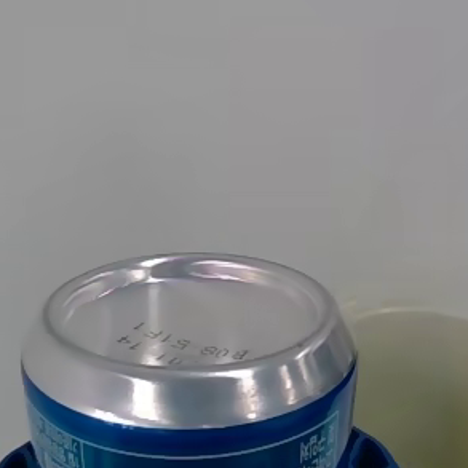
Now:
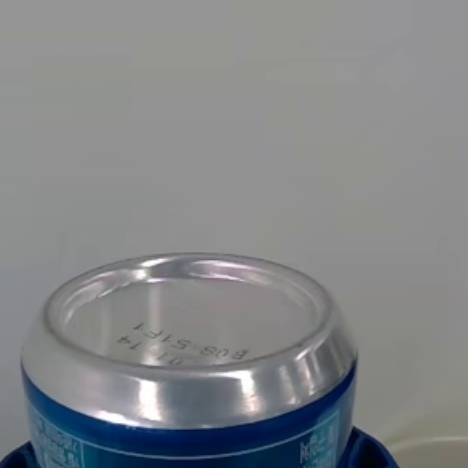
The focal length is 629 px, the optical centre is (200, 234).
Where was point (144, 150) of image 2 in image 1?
[175, 101]
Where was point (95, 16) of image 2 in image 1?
[145, 27]
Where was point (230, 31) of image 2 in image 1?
[222, 30]
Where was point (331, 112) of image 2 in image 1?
[288, 76]
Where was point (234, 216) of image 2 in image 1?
[229, 142]
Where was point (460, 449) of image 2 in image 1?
[404, 317]
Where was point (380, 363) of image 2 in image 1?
[337, 247]
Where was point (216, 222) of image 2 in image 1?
[219, 145]
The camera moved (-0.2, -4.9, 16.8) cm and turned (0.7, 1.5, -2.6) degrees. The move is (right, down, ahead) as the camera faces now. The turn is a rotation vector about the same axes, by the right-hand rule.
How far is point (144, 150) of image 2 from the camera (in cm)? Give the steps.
Match in image 1: (175, 101)
Lens distortion: small
Corrected for the turn = (175, 101) rotated by (-0.7, -1.5, 2.6) degrees = (164, 107)
Parallax in y = 107 - 150 = -43 px
Pixels from centre = 107 - 234 = -127 px
Depth = (focal length * move down - pixels from centre * move ahead) / parallax = (629 * (-4.9) - (-127) * 16.8) / (-43) = (-3082.1 - (-2133.6)) / (-43) = -948.5 / (-43) = 22.1 cm
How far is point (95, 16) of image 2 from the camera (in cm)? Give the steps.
Match in image 1: (145, 27)
Lens distortion: small
Corrected for the turn = (145, 27) rotated by (-0.7, -1.5, 2.6) degrees = (138, 32)
Parallax in x = 138 - 95 = 43 px
Pixels from centre = 138 - 200 = -62 px
Depth = (focal length * move right - pixels from centre * move ahead) / parallax = (629 * (-0.2) - (-62) * 16.8) / 43 = (-125.8 - (-1041.6)) / 43 = 915.8 / 43 = 21.3 cm
